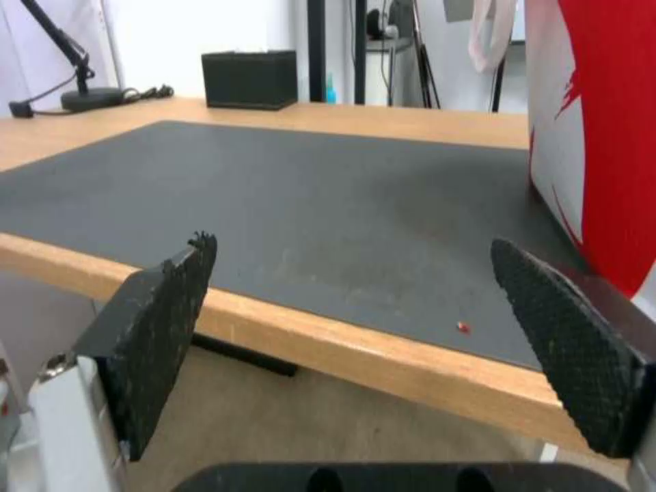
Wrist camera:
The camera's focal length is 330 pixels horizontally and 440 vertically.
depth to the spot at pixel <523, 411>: 20.6 centimeters
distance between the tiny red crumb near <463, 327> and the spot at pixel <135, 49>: 115.4 centimeters
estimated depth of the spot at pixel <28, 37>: 108.4 centimeters
